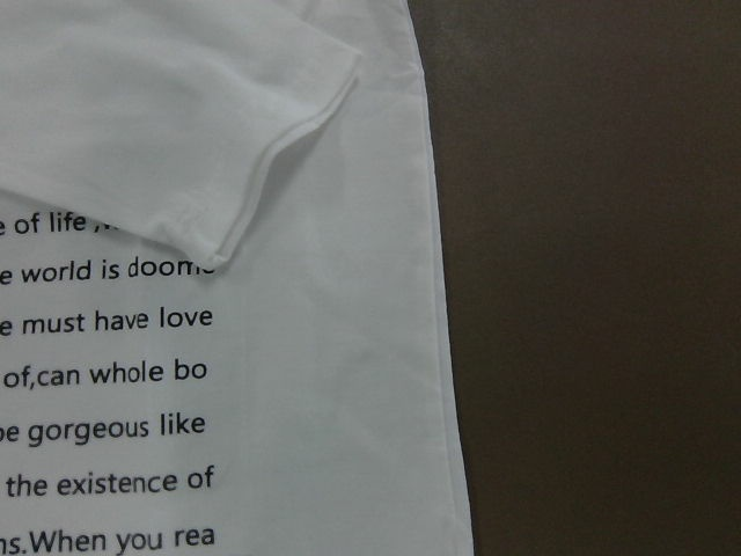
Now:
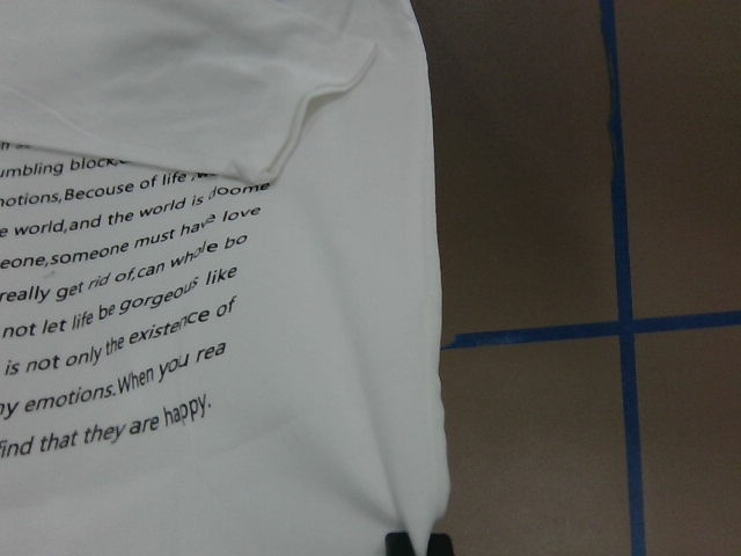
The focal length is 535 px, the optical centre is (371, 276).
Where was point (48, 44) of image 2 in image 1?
out of view
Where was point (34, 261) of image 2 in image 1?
out of view
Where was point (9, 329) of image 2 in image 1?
out of view
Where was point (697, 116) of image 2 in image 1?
out of view
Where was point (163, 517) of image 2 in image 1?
out of view
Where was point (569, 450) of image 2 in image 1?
out of view
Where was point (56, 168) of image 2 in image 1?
out of view
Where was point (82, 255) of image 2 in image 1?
out of view
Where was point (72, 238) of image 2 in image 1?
out of view
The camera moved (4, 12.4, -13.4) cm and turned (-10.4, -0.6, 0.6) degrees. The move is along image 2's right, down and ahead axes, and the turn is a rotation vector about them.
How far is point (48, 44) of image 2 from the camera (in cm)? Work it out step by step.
Same point in image 1: out of view, so can't triangulate
Estimated depth ≈ 31.6 cm
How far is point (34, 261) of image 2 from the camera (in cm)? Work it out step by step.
Same point in image 1: out of view, so can't triangulate
Estimated depth ≈ 29.4 cm
